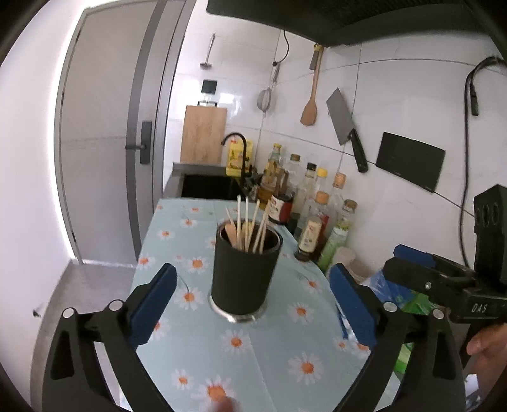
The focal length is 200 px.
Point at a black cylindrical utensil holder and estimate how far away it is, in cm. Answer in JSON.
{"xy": [241, 275], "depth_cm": 28.1}
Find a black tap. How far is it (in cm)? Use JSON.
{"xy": [234, 133], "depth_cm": 98.5}
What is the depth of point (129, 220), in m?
1.227
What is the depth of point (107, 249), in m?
1.264
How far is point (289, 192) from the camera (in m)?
0.679
